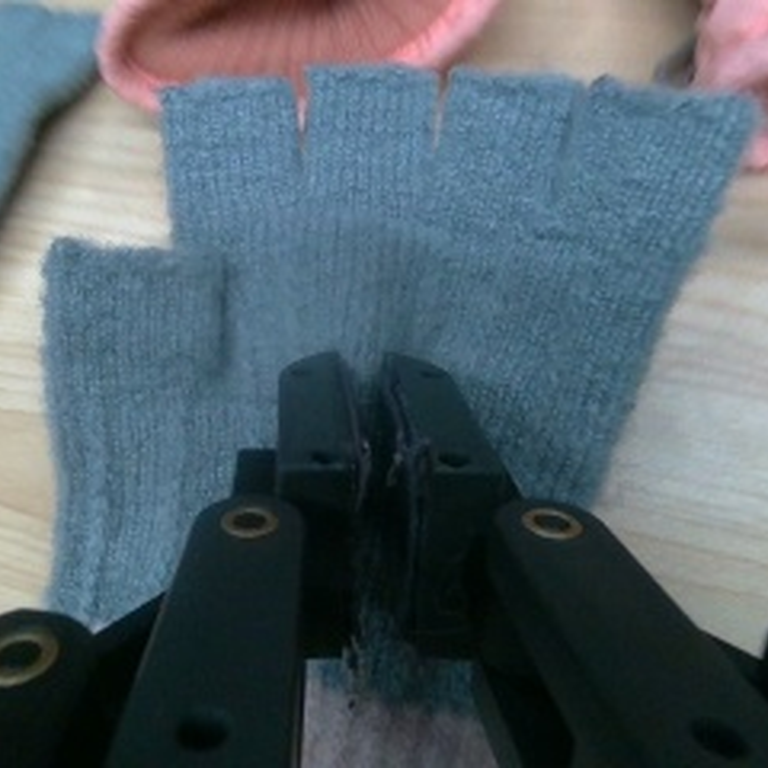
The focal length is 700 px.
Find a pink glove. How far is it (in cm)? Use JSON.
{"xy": [174, 40], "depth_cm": 16.6}
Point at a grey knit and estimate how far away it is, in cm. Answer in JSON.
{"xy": [481, 244], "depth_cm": 10.1}
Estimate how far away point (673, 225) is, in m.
0.099
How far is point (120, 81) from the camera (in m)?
0.170
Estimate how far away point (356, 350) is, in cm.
9.9
